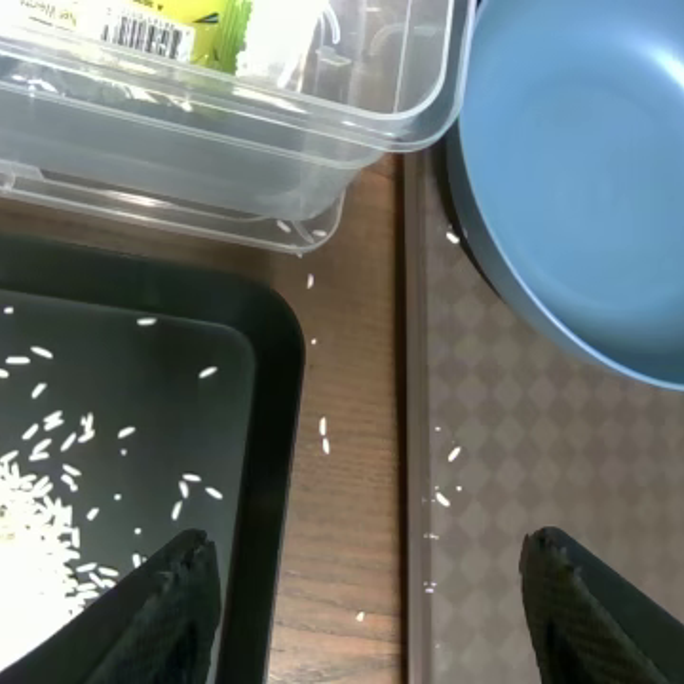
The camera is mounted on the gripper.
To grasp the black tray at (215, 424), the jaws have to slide left.
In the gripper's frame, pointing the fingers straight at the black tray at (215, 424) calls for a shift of 55 mm to the left and 57 mm down.
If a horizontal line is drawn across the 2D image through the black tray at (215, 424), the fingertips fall below it.
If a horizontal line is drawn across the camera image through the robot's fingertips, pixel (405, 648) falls below it.
